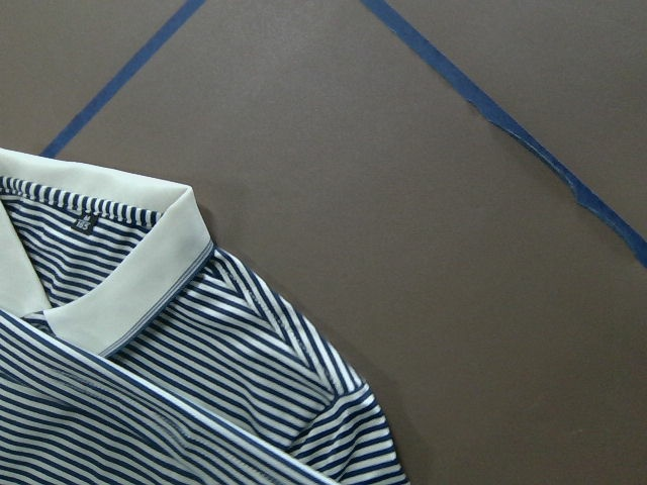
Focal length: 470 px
1. For this image, determine the depth of the spot at pixel (291,78).
29.1 cm
2. Distance from the spot at pixel (561,17) to the spot at pixel (291,78)?
15.9 cm
3. Along the viewing direction, how far away is the spot at pixel (230,431)?
23.4 cm
